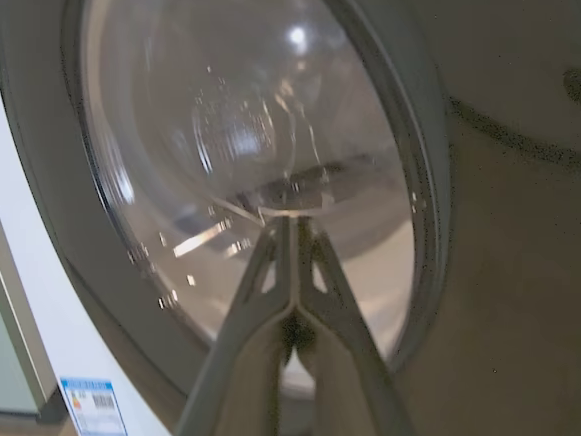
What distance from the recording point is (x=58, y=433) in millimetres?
760

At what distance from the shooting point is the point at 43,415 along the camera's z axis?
0.701 m

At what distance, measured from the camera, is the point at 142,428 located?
679 millimetres

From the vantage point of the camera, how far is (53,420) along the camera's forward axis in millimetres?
715

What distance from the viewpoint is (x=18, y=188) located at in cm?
48.9

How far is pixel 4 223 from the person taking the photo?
51.2cm

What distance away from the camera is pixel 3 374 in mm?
642

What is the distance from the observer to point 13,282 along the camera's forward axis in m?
0.565

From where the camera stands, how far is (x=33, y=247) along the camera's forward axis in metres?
0.525
